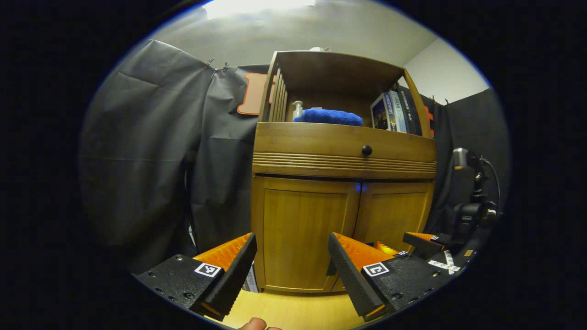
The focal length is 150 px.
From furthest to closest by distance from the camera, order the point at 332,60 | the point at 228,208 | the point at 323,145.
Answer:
the point at 228,208
the point at 332,60
the point at 323,145

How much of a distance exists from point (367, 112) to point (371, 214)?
0.639 meters

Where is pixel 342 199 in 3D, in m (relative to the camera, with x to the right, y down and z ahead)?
(0.116, 0.090, 0.333)

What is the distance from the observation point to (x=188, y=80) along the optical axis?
501mm

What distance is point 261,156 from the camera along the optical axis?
0.351 m

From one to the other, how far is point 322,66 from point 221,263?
76.9 centimetres

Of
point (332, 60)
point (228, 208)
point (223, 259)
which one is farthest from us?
point (228, 208)

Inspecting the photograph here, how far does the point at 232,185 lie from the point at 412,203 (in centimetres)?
72.3

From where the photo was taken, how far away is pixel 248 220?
67.3 cm

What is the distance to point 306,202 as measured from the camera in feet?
1.125

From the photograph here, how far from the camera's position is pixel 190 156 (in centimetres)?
53.4

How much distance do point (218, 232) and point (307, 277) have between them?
50.2 centimetres

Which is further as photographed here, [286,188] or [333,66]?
[333,66]

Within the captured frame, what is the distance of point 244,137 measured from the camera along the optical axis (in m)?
0.694

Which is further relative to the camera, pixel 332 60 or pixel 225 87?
pixel 225 87

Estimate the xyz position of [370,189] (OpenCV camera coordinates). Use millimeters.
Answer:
(189, 64, 324)

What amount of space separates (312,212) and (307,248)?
0.415ft

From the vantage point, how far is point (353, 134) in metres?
0.327

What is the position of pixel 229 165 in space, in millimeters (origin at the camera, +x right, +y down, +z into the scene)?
(-309, -3, 651)

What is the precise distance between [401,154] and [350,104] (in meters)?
0.536

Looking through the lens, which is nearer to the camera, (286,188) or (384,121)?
(286,188)

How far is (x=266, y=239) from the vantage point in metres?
0.357

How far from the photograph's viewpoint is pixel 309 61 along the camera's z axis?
0.495 meters
